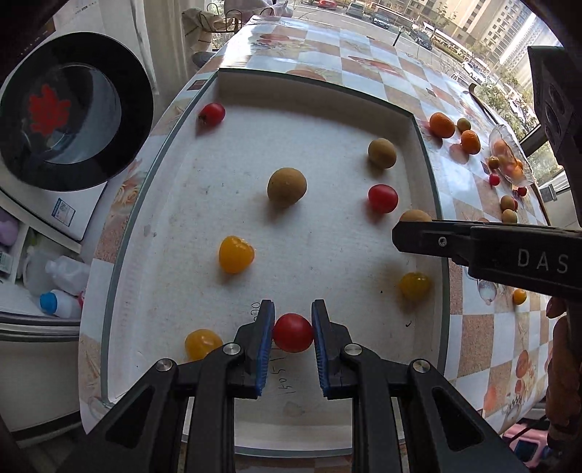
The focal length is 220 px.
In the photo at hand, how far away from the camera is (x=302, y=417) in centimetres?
11.6

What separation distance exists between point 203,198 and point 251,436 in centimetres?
16.7

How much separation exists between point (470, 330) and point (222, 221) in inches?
9.54

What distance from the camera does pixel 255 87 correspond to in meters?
0.181

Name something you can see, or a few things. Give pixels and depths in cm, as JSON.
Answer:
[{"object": "red cherry tomato", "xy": [293, 332], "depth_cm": 11.0}, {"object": "shallow tray", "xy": [309, 91], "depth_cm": 18.3}]

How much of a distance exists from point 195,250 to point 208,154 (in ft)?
0.272

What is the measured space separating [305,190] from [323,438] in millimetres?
170

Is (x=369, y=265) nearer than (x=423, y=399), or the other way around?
(x=423, y=399)

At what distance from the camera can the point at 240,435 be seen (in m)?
0.101

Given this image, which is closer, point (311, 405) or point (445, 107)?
point (311, 405)

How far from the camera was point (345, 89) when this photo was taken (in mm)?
178

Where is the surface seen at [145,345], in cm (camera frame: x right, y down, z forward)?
(-9.8, 6.4, 11.5)

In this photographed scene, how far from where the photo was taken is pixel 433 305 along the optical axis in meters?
0.135

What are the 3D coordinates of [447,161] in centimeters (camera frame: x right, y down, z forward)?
(19.7, -11.1, 22.0)

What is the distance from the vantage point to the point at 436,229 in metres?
0.102

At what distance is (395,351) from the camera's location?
140mm

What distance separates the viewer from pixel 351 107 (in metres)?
0.193

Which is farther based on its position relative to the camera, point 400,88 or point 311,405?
point 400,88
